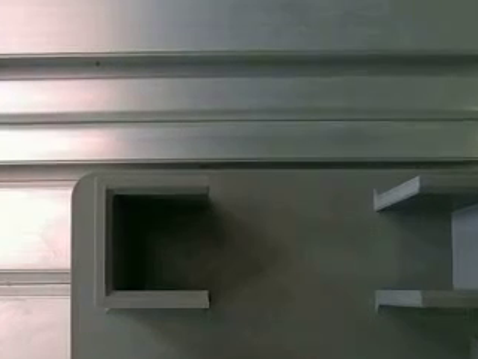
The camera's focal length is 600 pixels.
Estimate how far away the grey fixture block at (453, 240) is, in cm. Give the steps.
Actual span ~ 3.8 cm
Opposite edges: (453, 175), (453, 307)
Span in the image = 307 - 175 = 132 px
Depth = focal length * actual span / span in the image = 600 * 3.8 / 132 = 17.3 cm
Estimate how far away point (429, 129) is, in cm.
21.6
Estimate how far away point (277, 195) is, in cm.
21.1
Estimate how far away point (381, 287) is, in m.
0.209
